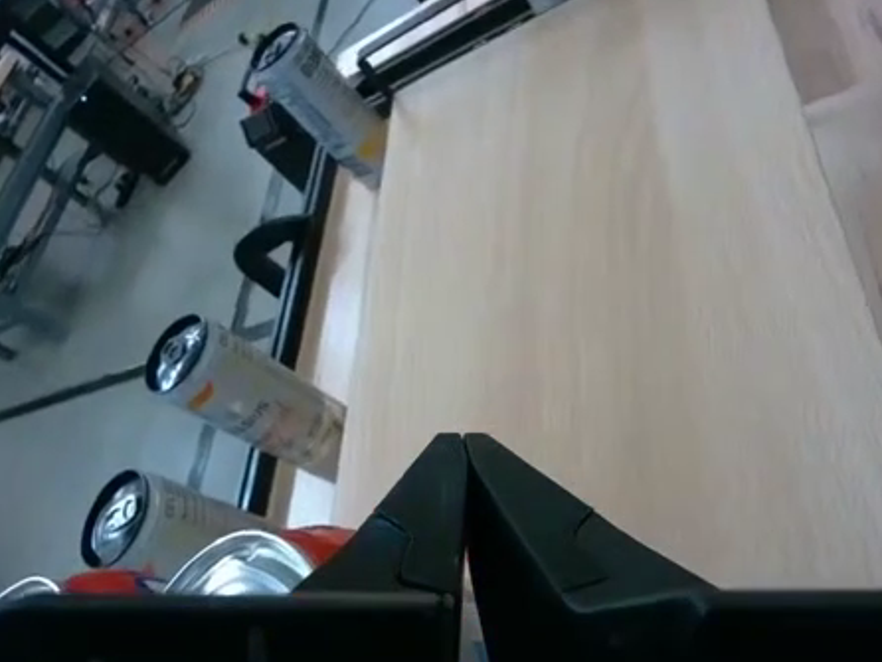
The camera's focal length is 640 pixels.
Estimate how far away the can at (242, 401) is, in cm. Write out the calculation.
Actual size ≈ 5.5 cm
Opposite edges: (226, 431), (269, 355)
Size in pixels = √((269 − 226)² + (431 − 355)²) = 87 px
Distance = focal length × actual size / size in pixels = 640 × 5.5 / 87 = 40.5 cm
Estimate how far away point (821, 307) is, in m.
0.189
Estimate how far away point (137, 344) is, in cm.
271.5
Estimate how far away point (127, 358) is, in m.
2.717
